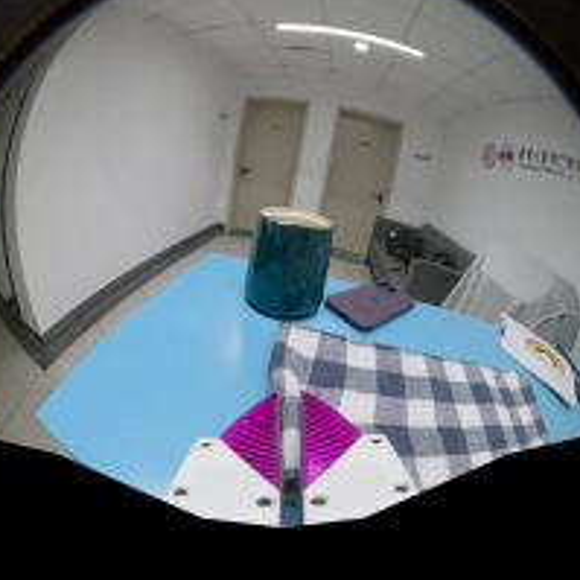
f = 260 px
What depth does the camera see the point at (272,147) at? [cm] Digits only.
335.3

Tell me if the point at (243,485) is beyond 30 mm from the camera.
yep

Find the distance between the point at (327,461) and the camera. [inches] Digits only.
3.4

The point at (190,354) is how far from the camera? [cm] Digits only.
23.2

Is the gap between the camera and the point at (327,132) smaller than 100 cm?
nope

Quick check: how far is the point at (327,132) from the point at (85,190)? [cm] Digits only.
303.0

